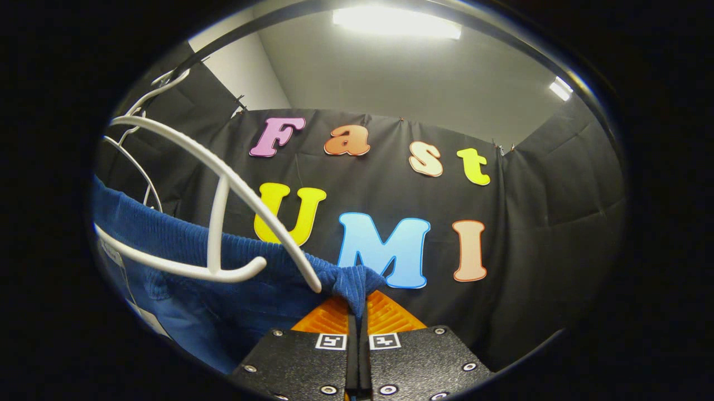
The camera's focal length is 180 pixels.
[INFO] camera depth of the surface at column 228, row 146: 79.8 centimeters.
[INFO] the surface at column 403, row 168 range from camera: 74.3 centimeters.
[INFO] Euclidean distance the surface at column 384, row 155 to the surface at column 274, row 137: 57.8 centimeters.
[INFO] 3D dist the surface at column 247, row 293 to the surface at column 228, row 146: 106.1 centimeters.
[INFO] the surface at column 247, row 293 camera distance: 12.1 centimeters.
